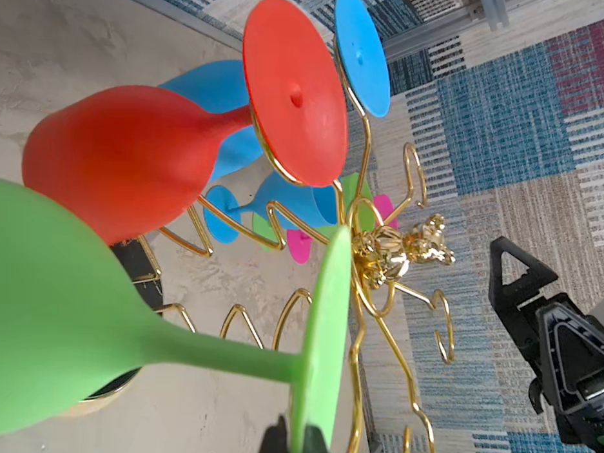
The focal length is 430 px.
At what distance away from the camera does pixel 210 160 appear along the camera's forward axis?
22.4 centimetres

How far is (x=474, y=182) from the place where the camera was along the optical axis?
0.807 meters

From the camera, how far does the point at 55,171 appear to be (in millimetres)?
217

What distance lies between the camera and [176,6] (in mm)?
605

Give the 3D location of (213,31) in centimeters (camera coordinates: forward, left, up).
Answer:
(66.1, 13.9, 28.5)

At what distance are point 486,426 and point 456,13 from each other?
71.4 cm

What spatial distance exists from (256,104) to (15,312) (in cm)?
9.6

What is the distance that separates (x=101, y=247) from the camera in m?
0.136

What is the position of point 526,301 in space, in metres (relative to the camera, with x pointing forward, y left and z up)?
(0.439, -0.222, -0.069)

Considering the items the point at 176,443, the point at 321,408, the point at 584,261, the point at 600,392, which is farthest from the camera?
the point at 584,261

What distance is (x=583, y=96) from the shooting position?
714 millimetres

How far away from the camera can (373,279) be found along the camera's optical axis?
24.8 centimetres

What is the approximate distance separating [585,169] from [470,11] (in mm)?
327

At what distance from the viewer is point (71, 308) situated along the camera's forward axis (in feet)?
0.388

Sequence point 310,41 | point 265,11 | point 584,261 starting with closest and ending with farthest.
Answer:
point 265,11 < point 310,41 < point 584,261

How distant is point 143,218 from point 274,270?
46.1 centimetres

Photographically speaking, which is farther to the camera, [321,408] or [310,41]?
[310,41]

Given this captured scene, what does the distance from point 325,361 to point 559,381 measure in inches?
12.52

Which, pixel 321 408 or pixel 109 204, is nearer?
pixel 321 408

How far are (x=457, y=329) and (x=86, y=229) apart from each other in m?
0.805

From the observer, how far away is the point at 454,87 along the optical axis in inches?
32.28

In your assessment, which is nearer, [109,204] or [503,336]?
[109,204]

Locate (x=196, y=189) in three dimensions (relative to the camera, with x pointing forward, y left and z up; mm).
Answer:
(231, 57, 19)
